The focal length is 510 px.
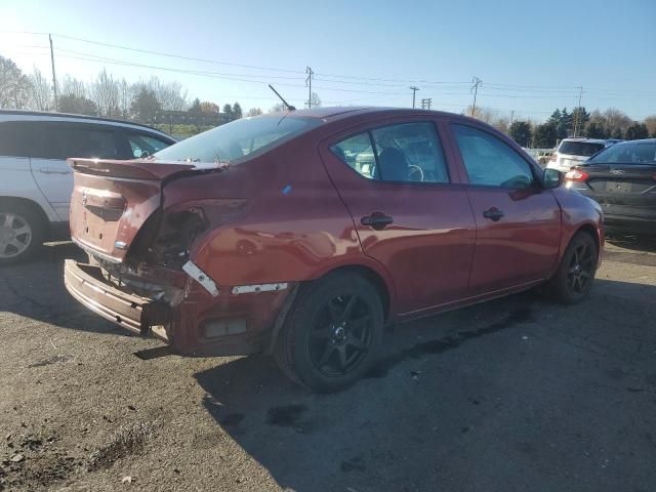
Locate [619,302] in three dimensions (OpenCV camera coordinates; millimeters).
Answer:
(3030, 591, 5305)

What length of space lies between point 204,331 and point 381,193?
1445 millimetres

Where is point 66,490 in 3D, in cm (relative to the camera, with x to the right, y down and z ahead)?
(-121, 113, 236)

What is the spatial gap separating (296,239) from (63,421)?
1690mm

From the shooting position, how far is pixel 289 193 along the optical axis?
117 inches

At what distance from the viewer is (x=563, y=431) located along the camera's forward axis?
2.95m

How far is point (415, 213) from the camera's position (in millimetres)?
3506

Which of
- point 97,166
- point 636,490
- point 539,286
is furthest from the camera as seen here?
point 539,286

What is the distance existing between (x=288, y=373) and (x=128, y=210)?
1.35m

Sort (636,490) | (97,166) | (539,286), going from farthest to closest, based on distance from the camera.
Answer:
(539,286)
(97,166)
(636,490)

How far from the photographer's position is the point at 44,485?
239cm

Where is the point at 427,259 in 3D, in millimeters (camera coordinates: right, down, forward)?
(711, 98, 3633)

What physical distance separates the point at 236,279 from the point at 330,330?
80 cm

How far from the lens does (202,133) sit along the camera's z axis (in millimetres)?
4090

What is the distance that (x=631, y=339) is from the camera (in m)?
4.31

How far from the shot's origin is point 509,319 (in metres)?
4.77

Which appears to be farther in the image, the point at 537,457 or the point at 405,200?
the point at 405,200

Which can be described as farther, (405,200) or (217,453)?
(405,200)

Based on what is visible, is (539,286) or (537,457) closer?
(537,457)

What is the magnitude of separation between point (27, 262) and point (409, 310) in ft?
16.0

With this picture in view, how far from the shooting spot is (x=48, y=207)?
6.11 m

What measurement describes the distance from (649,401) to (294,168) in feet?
8.93

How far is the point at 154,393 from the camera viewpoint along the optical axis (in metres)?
3.27
